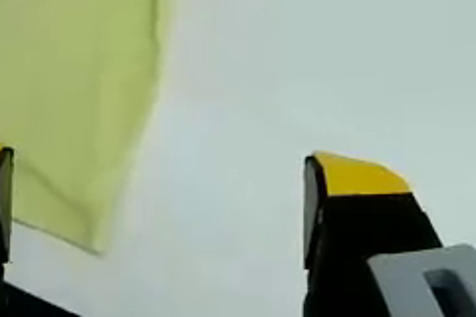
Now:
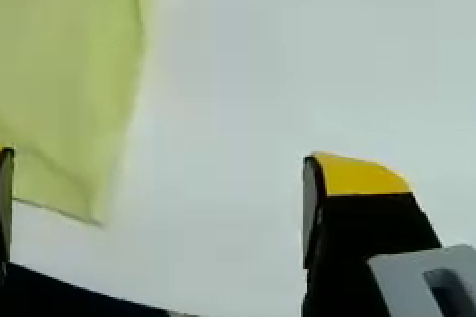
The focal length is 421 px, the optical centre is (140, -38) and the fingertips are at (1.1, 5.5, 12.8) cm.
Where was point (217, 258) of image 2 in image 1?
[217, 294]
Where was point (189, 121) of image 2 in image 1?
[197, 151]
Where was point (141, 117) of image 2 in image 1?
[150, 144]
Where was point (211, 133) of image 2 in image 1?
[218, 164]
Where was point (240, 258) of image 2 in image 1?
[241, 295]
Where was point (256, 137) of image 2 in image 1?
[264, 169]
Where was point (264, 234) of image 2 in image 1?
[266, 272]
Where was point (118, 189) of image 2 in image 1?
[121, 218]
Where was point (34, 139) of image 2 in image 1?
[38, 161]
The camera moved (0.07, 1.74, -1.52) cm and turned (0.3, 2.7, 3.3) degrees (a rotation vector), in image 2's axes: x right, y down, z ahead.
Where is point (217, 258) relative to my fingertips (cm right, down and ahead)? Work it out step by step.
In image 1: (217, 294)
Lens distortion: too large to triangulate
Depth by eye ~ 19.9 cm
Right of the camera ~ 4.5 cm
Down from the camera ~ 17.3 cm
From the fingertips = (right, down, depth) - fingertips = (4.5, 17.3, 19.9) - (1.1, 5.5, 12.8) = (3.4, 11.8, 7.1) cm
If I closed now, would that point be between the fingertips? no
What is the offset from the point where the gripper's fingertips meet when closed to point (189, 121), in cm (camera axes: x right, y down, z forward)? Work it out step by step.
In image 1: (197, 151)
Lens distortion: too large to triangulate
Depth by eye ~ 27.3 cm
Right of the camera ~ 3.3 cm
Down from the camera ~ 10.9 cm
From the fingertips = (right, down, depth) - fingertips = (3.3, 10.9, 27.3) - (1.1, 5.5, 12.8) = (2.2, 5.4, 14.5) cm
If I closed now, would that point be between the fingertips? no
